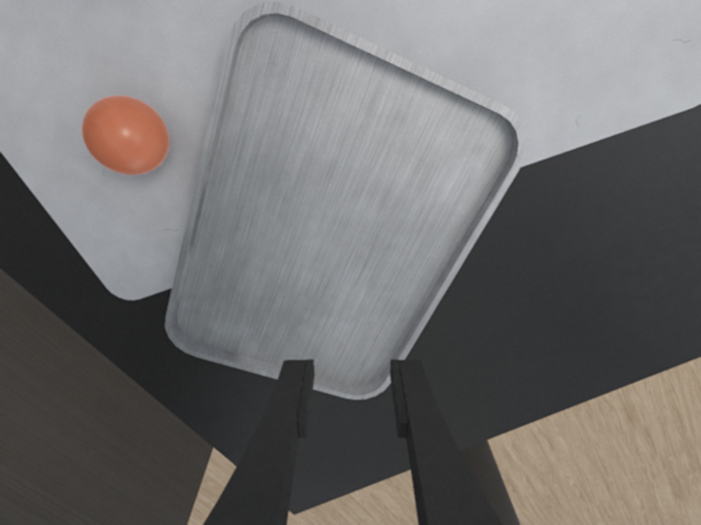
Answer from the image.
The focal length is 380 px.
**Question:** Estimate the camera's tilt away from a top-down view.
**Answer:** 27°.

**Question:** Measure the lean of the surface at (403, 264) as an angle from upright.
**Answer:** 90°.

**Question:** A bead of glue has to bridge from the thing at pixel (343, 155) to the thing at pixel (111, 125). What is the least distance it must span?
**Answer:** 17 mm.

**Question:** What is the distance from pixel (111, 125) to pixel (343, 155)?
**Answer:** 117 mm.

